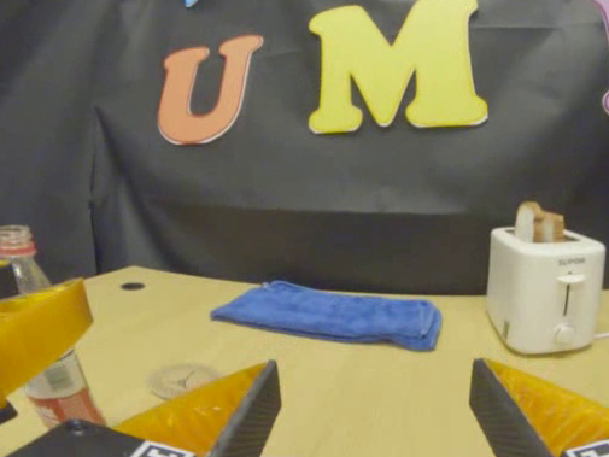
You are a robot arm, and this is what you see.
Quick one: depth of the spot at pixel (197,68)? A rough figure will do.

0.91m.

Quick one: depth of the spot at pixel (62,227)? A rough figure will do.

1.00m.

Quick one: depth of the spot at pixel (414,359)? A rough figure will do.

0.46m.

